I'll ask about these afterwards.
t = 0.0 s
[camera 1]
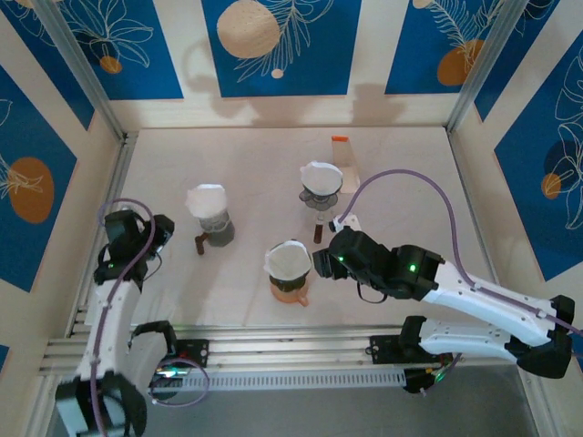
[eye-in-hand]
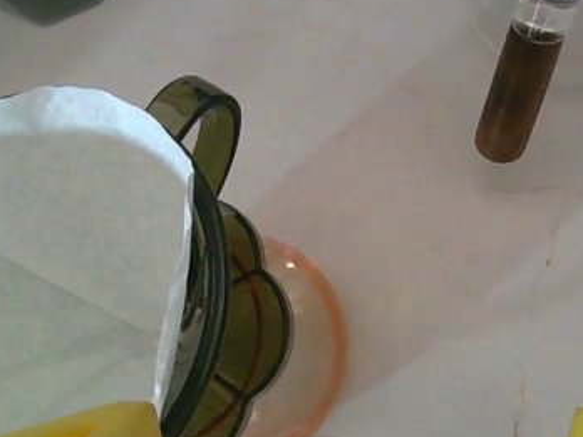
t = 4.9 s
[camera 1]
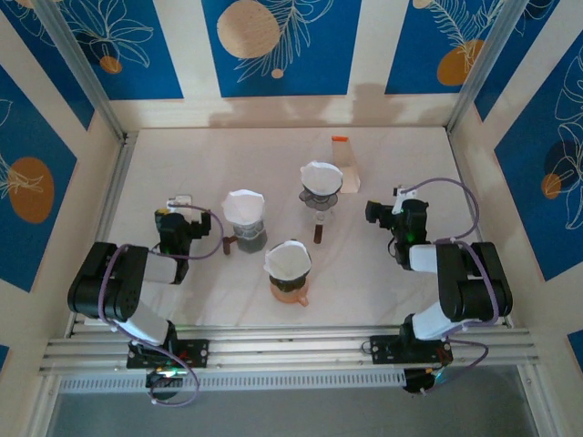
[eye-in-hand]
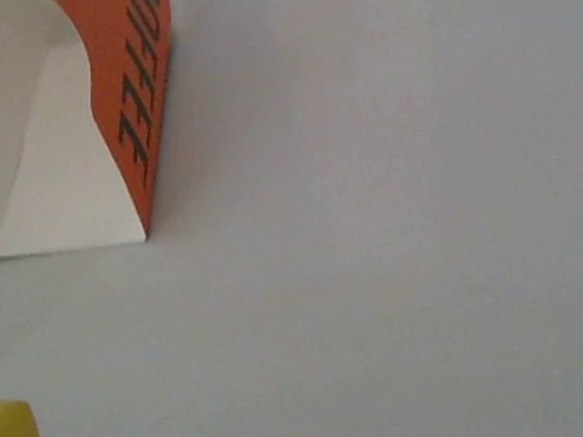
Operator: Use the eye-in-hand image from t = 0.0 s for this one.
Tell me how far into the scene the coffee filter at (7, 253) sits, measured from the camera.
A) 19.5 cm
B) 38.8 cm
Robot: A
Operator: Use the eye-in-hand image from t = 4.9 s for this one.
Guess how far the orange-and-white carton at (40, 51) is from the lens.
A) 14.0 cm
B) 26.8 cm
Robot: B
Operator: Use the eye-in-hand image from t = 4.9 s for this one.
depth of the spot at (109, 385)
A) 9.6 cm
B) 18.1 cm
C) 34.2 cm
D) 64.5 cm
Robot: B
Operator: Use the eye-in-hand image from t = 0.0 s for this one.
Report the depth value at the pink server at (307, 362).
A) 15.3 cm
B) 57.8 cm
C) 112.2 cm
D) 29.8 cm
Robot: D
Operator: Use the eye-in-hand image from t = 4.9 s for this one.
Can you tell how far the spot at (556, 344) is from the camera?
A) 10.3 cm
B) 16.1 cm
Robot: B
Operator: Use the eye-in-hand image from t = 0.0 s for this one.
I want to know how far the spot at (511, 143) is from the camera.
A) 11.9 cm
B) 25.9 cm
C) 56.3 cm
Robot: B
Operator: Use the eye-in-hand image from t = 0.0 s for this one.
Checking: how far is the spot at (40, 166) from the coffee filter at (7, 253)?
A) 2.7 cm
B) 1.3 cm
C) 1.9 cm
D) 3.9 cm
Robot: D
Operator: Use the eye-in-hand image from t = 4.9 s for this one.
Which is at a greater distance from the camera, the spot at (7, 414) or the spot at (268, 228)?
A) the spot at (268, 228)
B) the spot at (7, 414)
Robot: A
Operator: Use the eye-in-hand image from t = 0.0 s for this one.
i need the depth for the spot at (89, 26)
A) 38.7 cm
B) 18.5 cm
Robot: A
